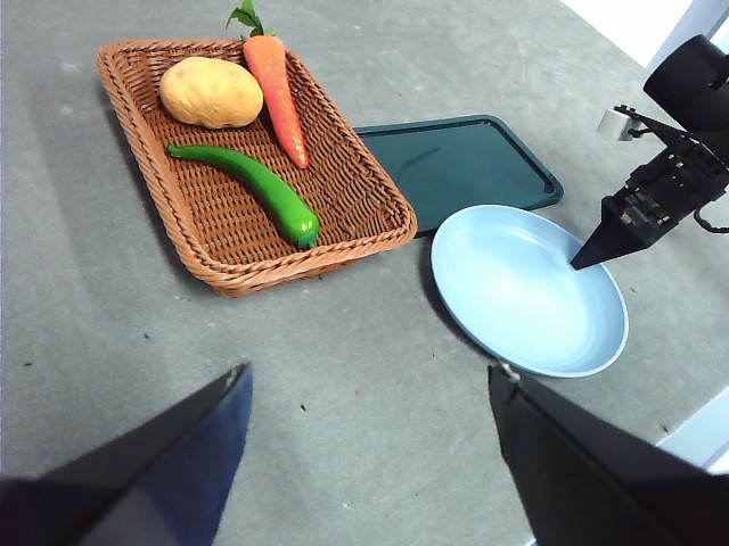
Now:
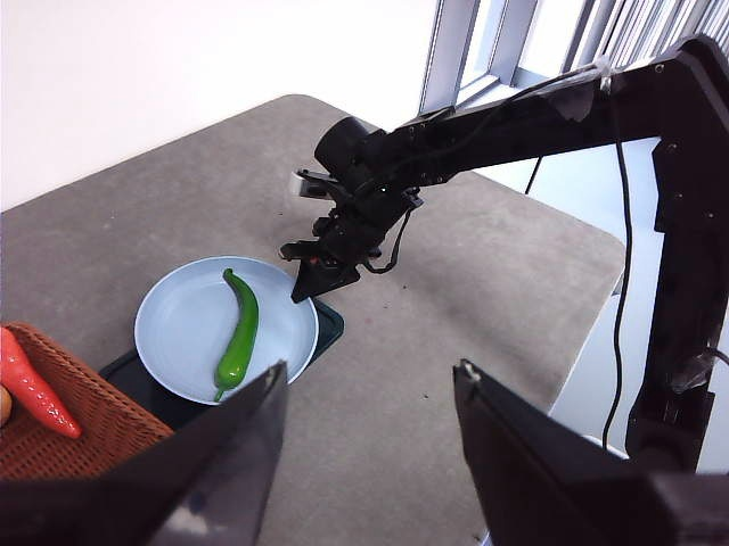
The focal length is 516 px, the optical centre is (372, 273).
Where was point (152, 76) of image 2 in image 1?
out of view
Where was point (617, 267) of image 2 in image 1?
out of view
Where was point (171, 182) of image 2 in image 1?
[418, 18]
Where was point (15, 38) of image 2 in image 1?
out of view
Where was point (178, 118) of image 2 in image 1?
out of view
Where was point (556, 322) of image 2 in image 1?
out of view
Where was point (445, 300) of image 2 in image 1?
hidden
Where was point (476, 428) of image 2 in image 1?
on the gripper
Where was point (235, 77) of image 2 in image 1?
out of view
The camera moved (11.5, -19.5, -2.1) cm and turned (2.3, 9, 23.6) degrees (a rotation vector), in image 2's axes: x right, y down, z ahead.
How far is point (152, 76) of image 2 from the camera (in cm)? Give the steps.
Match in image 1: out of view, so can't triangulate
Depth by eye ≈ 86.3 cm
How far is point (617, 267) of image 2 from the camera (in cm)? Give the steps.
Match in image 1: out of view, so can't triangulate
Depth by eye ≈ 85.4 cm
